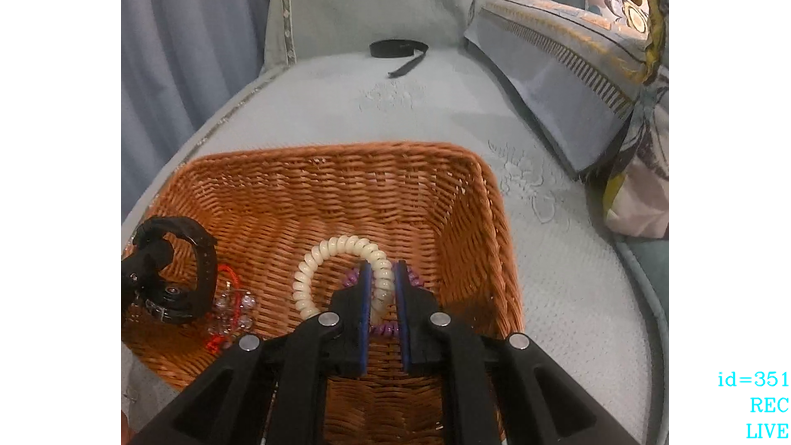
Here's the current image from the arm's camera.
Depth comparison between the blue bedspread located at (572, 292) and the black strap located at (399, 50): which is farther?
The black strap, I'd say.

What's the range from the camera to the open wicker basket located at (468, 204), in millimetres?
It's 162 mm away.

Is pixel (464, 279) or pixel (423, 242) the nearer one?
Pixel (464, 279) is closer to the camera.

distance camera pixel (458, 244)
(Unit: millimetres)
Roughly 166 mm from the viewpoint.

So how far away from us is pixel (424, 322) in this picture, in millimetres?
That's 82 mm.

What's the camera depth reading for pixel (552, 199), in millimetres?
I'd estimate 244 mm.

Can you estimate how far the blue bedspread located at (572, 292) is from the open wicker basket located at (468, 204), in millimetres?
The distance is about 127 mm.

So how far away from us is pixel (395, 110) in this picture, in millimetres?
367 mm, roughly.

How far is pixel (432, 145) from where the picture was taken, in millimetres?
It's about 178 mm away.

